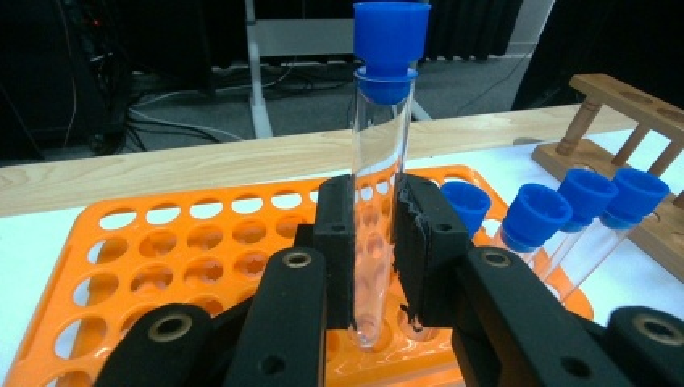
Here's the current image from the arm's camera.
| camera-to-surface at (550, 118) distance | 46 cm. |
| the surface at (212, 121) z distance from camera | 156 cm. |
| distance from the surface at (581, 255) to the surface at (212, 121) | 161 cm. |
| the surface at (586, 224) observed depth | 13 cm. |
